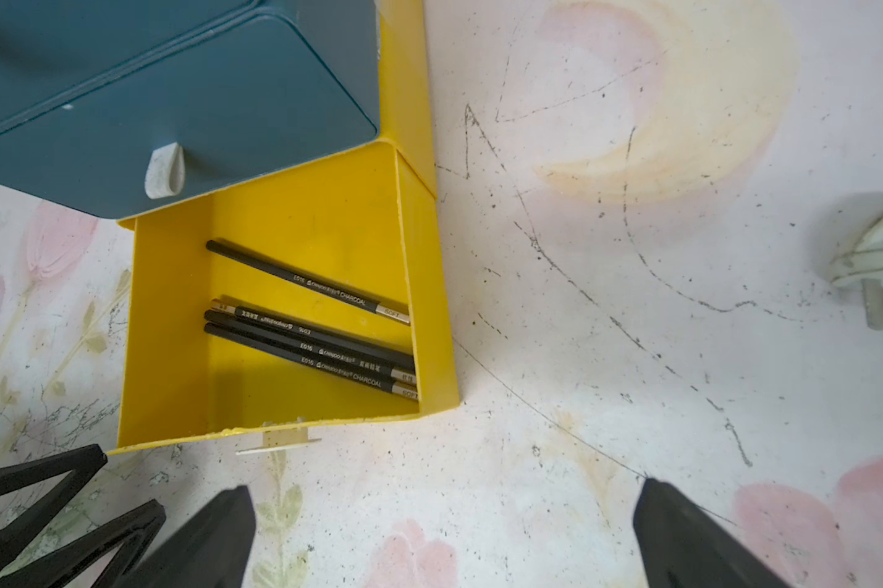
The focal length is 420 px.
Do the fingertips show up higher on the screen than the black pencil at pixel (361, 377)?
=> No.
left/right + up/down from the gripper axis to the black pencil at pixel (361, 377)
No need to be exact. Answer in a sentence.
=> To line the gripper up with the black pencil at pixel (361, 377) in its own frame, it should move 0.05 meters to the left and 0.08 meters down.
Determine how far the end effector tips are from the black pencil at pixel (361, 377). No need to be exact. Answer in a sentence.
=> Measured at the fingertips, my distance to the black pencil at pixel (361, 377) is 0.16 meters.
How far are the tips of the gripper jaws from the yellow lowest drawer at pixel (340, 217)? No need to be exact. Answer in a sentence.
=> The yellow lowest drawer sits 0.22 meters from the gripper's fingertips.
